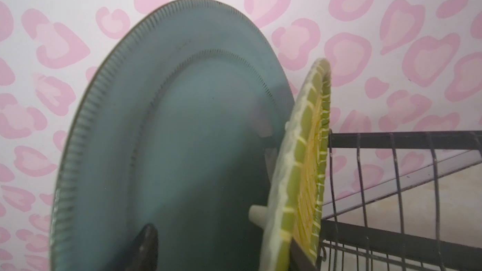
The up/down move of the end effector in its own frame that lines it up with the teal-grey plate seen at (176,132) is twenty millimetres up.
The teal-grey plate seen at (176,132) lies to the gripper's left.
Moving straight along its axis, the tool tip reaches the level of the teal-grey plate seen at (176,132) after forty-four millimetres.
